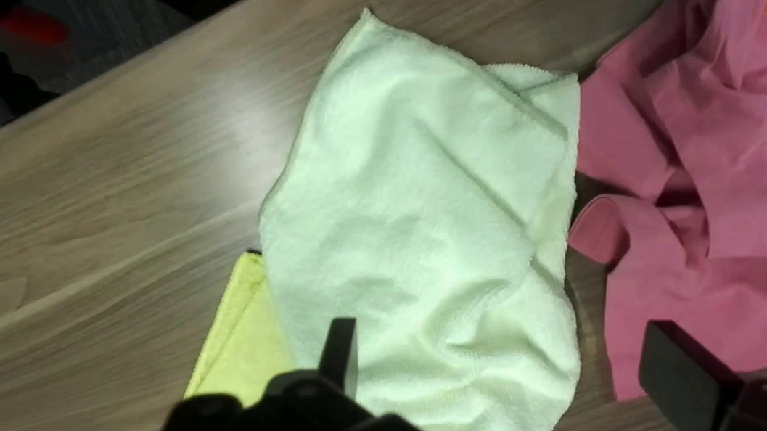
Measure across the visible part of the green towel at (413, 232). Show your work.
Real span ≈ 18.6 cm
Edges: (272, 188), (565, 280)
Span in the image = √((565 - 272)² + (280 - 188)²) = 307 px
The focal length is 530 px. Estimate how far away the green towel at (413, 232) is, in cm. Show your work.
Depth = focal length × real span / span in the image = 530 × 18.6 / 307 = 32.1 cm
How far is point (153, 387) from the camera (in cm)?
36.9
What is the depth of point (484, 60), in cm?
30.9
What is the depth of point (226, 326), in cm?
35.0
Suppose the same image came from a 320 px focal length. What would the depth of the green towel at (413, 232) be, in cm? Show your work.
Depth = focal length × real span / span in the image = 320 × 18.6 / 307 = 19.4 cm
